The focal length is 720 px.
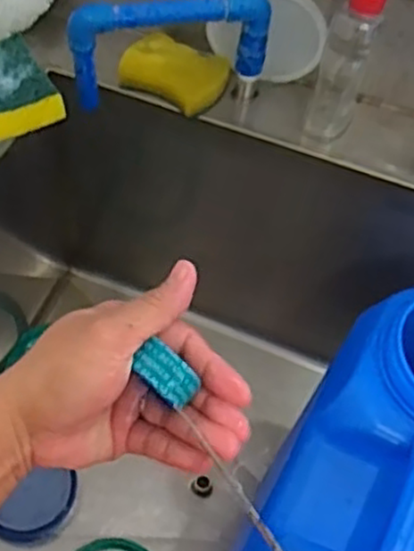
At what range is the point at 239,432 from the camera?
350 millimetres

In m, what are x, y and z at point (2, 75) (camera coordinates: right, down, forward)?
(-0.177, -0.173, 0.599)

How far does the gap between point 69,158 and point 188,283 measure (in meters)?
0.507

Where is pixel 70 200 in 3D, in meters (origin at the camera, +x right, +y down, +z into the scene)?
(-0.177, -0.097, 0.902)

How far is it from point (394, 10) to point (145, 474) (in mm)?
581

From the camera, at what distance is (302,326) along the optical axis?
924 mm

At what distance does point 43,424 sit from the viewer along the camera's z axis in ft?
1.097

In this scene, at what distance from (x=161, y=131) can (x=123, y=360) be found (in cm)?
65.9

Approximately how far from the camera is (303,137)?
722mm

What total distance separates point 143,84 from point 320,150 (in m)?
0.189

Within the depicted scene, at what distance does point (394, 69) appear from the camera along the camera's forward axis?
697 millimetres

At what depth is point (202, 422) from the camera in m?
0.357

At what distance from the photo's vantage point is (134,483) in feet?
2.875

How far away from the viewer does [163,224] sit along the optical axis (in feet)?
3.670

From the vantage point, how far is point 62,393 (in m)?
0.328

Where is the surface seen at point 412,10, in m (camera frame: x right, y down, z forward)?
(0.174, -0.229, 0.645)

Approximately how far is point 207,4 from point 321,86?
128 mm

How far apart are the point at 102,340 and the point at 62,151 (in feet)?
1.673
